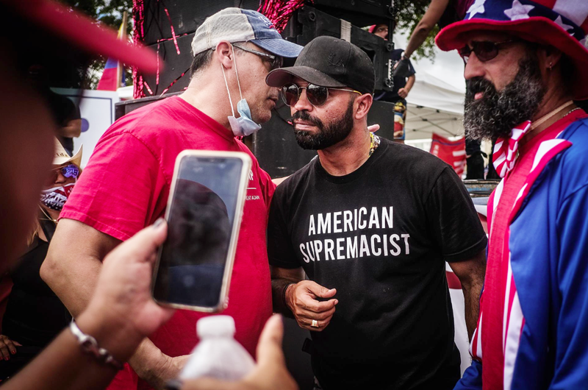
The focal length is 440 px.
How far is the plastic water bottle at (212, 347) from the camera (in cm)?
64.7
